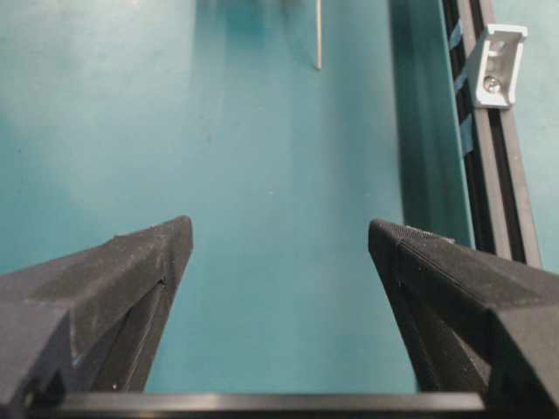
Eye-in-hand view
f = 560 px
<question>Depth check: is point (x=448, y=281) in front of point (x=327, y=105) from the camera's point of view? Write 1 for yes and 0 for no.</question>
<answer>1</answer>
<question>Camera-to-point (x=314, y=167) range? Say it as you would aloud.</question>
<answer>twenty-nine centimetres</answer>
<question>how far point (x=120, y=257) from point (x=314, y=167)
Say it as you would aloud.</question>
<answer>eighteen centimetres</answer>
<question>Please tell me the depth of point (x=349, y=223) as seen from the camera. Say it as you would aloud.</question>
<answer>twenty-seven centimetres</answer>
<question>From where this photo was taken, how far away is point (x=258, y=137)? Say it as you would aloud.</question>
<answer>twenty-nine centimetres</answer>
